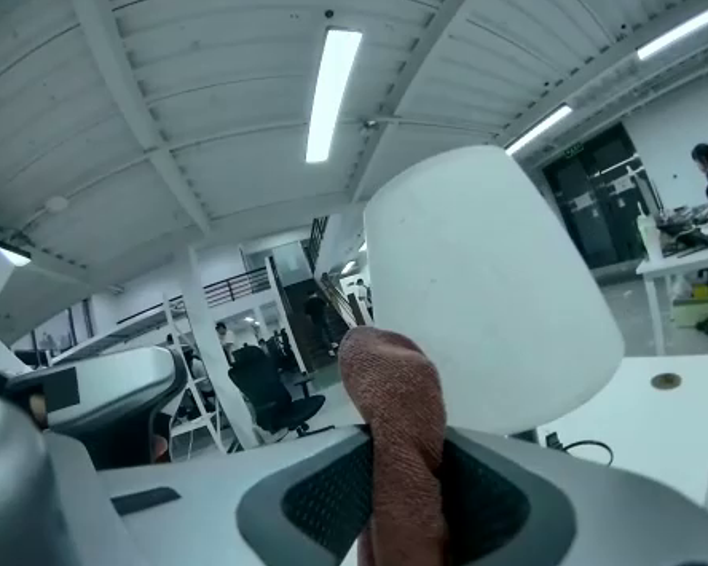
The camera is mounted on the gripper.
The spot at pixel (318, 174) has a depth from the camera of 3.052m.
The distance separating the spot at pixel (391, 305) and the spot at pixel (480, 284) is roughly 0.063m.
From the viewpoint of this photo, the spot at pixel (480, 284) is 0.122m away.
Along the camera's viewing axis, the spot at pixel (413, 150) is 3.031m out.
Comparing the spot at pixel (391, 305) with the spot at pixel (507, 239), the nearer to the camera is the spot at pixel (507, 239).
